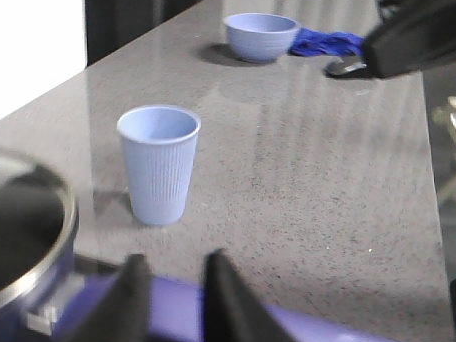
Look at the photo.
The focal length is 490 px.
Quick one: depth of the ribbed light-blue cup? No need to be exact.
Answer: roughly 48 centimetres
Which way is the ribbed light-blue cup from the gripper, left or right?
Answer: left
